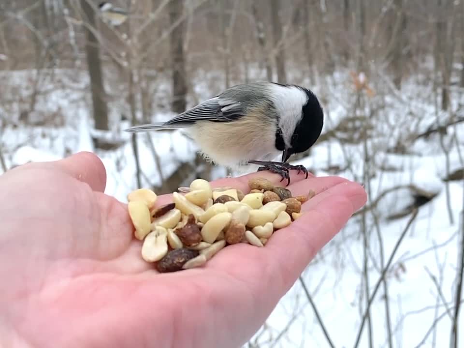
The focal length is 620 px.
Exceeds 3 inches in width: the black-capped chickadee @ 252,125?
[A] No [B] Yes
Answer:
[A]
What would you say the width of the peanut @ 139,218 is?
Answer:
0.3 inches
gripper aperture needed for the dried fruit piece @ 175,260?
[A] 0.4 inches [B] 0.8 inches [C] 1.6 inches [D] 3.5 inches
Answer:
[A]
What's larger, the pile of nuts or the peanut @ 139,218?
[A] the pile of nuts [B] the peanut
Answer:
[A]
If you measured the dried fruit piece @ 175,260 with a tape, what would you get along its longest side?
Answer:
0.7 inches
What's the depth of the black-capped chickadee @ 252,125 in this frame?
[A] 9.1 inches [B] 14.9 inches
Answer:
[B]
